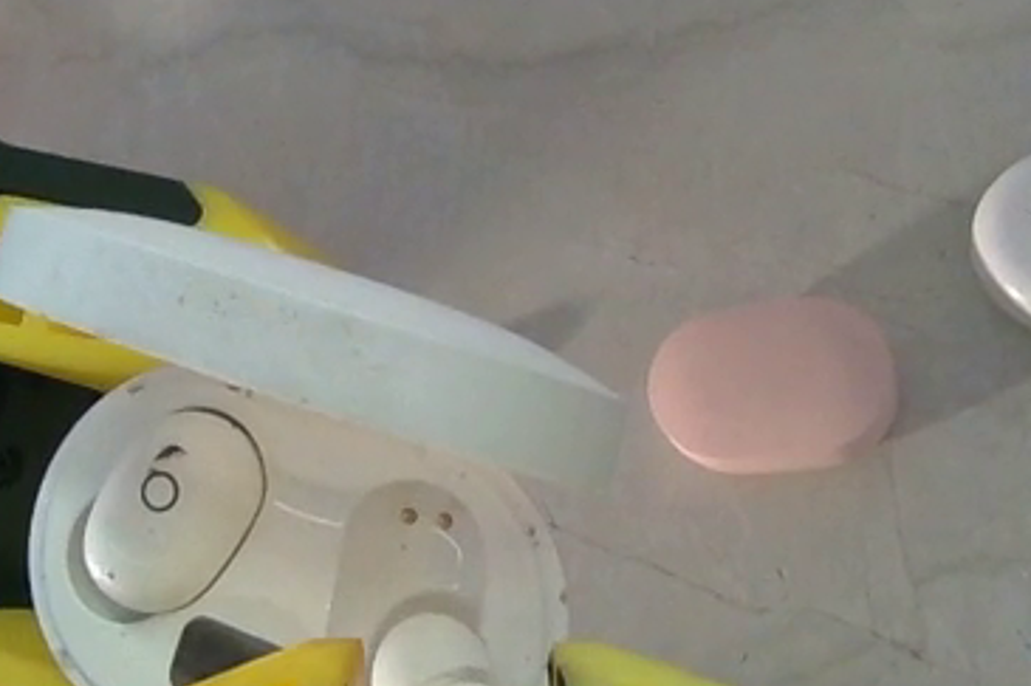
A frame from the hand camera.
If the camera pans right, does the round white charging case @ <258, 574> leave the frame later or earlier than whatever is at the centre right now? Earlier.
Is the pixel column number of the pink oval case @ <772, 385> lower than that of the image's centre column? No.
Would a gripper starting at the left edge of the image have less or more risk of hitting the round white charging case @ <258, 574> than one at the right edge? More.
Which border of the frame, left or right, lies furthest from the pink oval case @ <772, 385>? Left.
